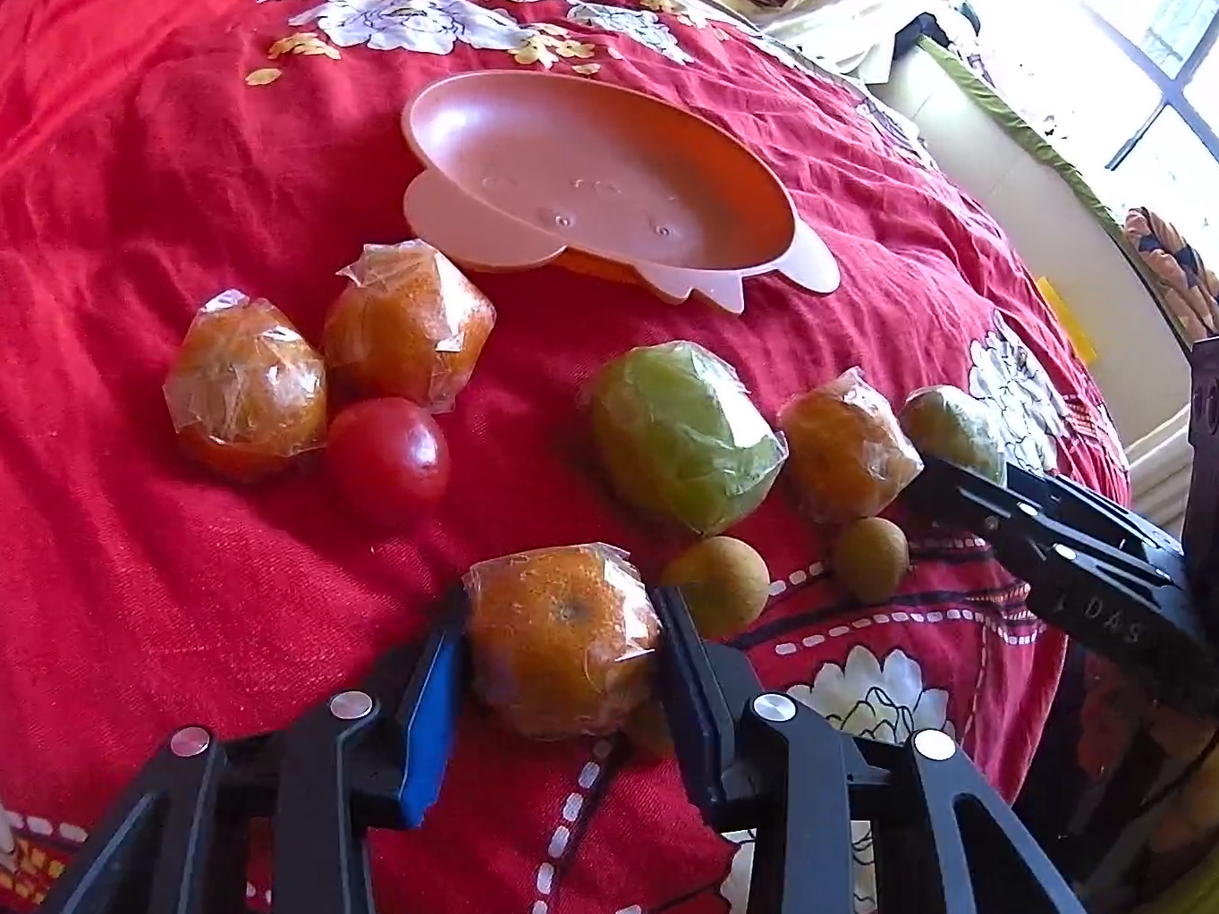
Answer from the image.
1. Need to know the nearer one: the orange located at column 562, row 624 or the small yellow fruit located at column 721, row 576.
orange
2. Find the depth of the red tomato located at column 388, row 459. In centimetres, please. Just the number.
11.0
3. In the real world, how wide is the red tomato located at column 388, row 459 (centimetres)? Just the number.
2.5
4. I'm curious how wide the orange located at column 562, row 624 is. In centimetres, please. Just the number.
3.6
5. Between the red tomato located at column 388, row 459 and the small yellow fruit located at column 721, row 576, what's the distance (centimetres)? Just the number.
7.9
